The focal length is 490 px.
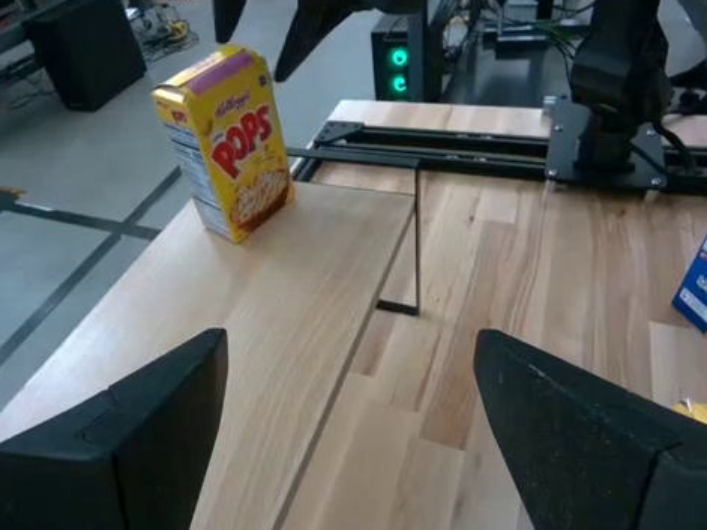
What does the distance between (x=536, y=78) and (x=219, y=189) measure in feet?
7.641

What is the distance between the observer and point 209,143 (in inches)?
12.58

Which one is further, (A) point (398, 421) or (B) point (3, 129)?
(B) point (3, 129)

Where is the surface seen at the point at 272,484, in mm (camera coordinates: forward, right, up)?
(242, -41, -111)

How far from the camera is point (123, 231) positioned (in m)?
2.053

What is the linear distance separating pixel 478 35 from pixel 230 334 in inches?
106.01

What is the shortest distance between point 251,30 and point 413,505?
3963mm

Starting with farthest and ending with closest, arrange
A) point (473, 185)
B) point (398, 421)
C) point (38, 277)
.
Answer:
point (38, 277) > point (473, 185) > point (398, 421)

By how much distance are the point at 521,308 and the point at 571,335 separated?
5.1cm

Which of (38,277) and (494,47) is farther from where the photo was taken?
(494,47)

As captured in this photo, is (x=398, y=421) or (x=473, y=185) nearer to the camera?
(x=398, y=421)

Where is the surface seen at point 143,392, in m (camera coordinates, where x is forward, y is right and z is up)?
(0.071, -0.032, -0.019)

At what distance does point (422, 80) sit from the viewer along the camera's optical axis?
6.465ft

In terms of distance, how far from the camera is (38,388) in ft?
0.969

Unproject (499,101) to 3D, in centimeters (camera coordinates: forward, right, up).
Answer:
(220.5, 63.8, 72.3)

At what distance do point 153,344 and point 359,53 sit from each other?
10.670ft

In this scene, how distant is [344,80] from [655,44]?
2.629 m

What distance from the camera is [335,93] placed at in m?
2.842

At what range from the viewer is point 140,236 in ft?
6.630

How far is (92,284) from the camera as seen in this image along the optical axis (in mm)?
1831

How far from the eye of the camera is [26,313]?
175.8cm

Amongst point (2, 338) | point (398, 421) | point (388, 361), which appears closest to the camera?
point (398, 421)

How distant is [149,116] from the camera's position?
112.81 inches
